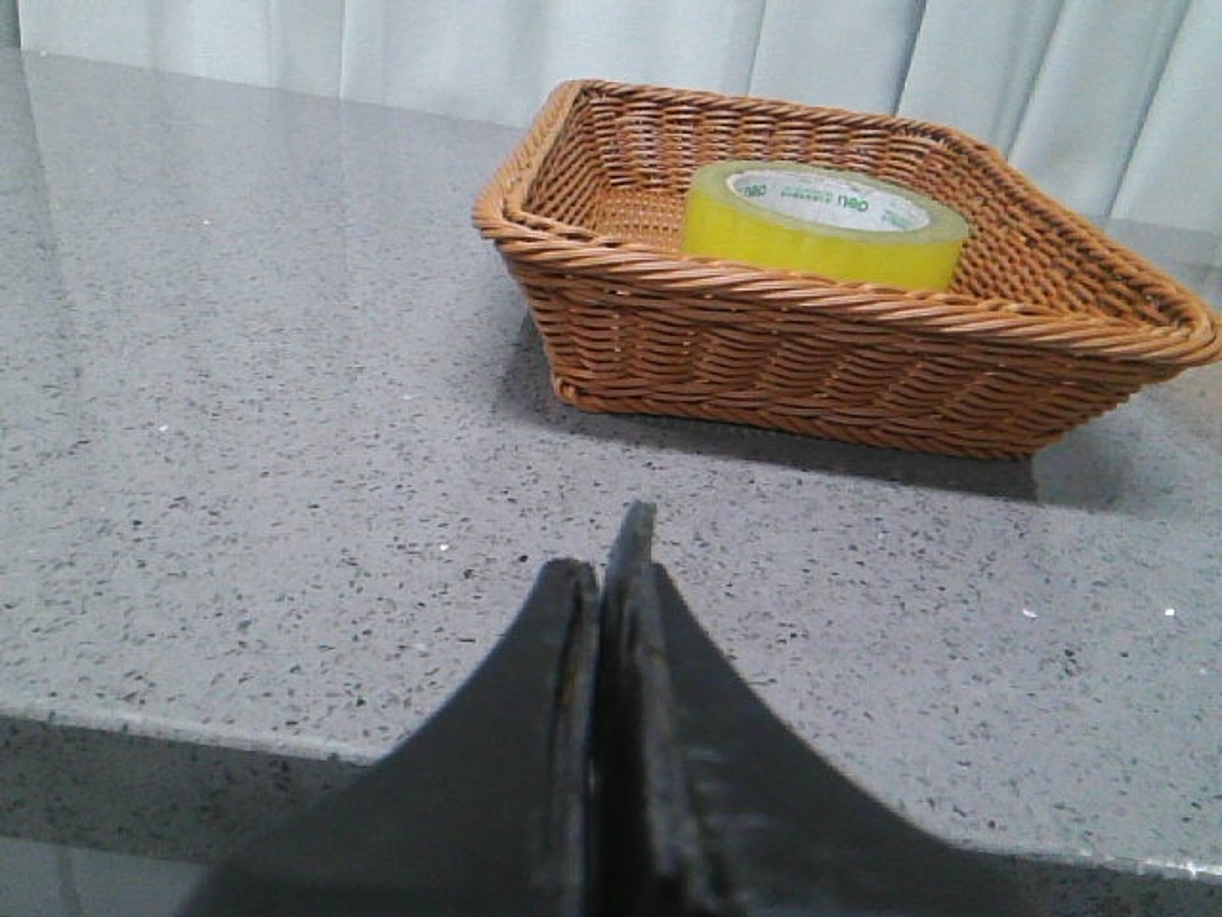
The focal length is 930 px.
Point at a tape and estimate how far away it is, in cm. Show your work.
Pixel: (757, 230)
Opposite edges: (688, 200), (962, 244)
Size in the image = sqrt((962 - 688)^2 + (244 - 200)^2) = 278 px
Physical size ≈ 10.4 cm
Depth = focal length * physical size / size in the image = 930 * 10.4 / 278 = 34.8 cm
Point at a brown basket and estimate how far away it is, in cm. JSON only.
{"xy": [1054, 323], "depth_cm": 27.3}
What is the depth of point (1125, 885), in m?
0.188
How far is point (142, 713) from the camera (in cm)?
18.6
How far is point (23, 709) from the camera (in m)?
0.184
